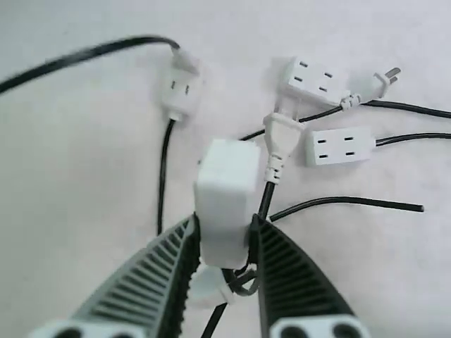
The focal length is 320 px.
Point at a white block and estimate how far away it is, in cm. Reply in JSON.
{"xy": [227, 184], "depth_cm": 10.7}
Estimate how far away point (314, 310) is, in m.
0.080
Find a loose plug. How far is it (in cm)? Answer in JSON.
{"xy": [282, 136], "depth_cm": 19.9}
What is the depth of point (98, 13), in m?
0.283
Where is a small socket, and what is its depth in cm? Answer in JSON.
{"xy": [182, 87], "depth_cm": 27.1}
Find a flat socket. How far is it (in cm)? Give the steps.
Location: (340, 146)
Edge pixels: (305, 149), (376, 142)
Size in the image = √((376 − 305)² + (149 − 142)²) = 71 px
True size ≈ 6.1 cm
Depth = focal length × true size / size in the image = 320 × 6.1 / 71 = 27.5 cm
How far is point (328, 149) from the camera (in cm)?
26.2
